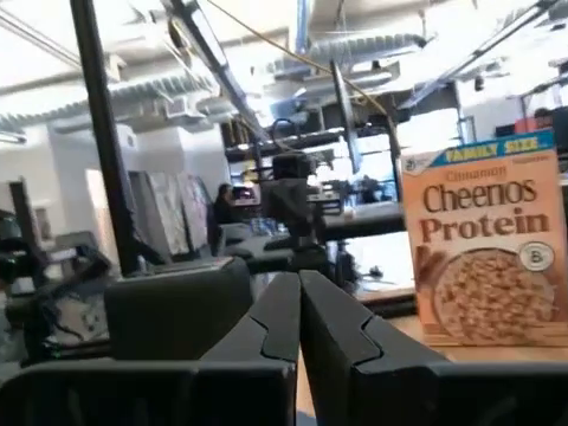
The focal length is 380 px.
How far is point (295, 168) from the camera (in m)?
0.636
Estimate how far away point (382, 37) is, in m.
4.749
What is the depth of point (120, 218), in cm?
75.6
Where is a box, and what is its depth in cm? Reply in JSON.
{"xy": [483, 199], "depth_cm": 54.9}
